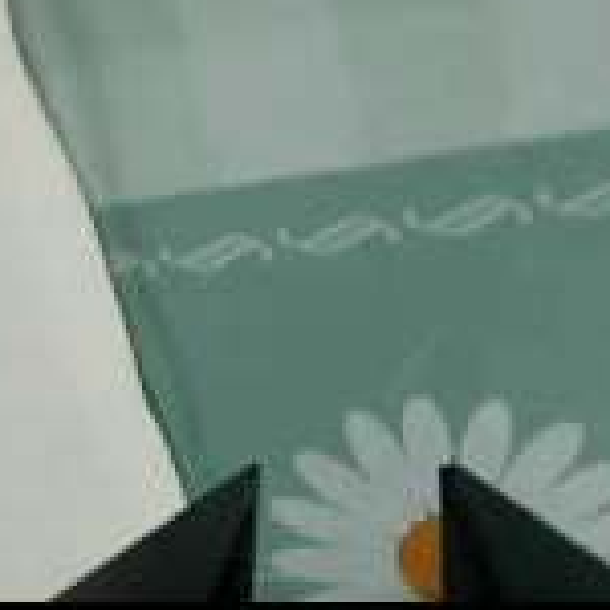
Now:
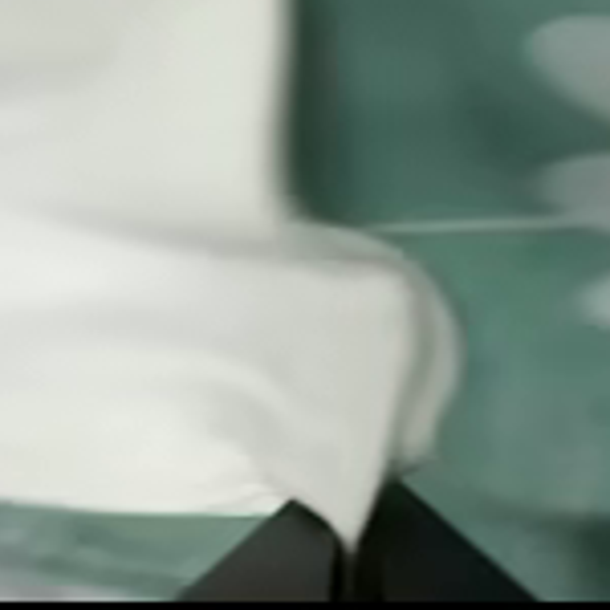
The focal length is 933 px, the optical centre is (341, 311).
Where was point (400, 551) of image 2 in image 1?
on the gripper
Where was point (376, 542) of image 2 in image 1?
on the gripper
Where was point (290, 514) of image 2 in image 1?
on the gripper
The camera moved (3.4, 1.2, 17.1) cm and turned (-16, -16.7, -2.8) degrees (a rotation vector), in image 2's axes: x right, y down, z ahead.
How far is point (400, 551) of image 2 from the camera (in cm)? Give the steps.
Match in image 1: it moves with the camera, so can't triangulate
Depth by eye ≈ 14.9 cm
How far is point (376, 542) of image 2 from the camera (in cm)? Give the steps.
Match in image 1: it moves with the camera, so can't triangulate
Depth by eye ≈ 15.9 cm
